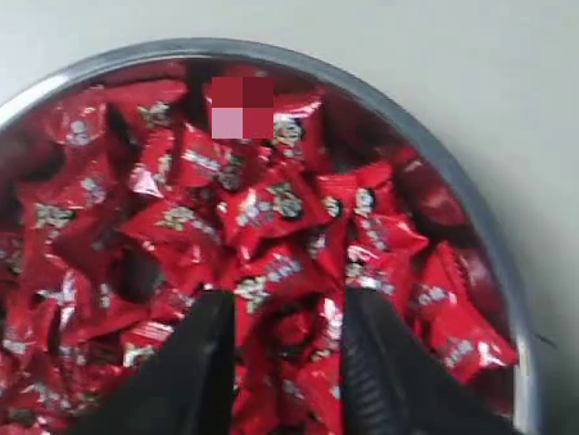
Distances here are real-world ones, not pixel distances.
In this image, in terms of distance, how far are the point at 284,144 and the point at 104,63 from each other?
3.02 inches

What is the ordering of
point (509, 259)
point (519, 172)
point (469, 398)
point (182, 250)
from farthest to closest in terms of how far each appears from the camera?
point (519, 172) > point (182, 250) > point (509, 259) > point (469, 398)

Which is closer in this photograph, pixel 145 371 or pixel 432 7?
pixel 145 371

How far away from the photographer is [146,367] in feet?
0.292

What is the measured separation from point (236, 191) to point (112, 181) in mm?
50

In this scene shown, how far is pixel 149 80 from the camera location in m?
0.249

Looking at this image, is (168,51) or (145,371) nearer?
(145,371)

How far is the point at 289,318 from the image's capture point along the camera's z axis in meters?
0.237

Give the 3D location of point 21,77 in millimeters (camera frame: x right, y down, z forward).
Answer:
(-122, -64, 285)

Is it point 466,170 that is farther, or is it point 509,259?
point 466,170

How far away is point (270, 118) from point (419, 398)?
18.1cm

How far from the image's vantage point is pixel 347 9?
28.2cm

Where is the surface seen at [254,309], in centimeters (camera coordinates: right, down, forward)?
(-1.2, 3.2, 22.6)

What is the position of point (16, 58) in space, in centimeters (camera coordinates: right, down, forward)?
(-12.5, -7.3, 28.7)

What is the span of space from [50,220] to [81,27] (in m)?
0.096

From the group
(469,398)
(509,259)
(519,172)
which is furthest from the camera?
(519,172)

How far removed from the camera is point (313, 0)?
283mm

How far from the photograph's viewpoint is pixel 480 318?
218 millimetres

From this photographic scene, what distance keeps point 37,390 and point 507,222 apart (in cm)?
19.0

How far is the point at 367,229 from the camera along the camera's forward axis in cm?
24.5

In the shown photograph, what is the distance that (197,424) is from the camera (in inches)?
3.14

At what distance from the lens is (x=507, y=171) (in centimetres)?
26.3

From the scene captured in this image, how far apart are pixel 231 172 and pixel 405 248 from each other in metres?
0.072
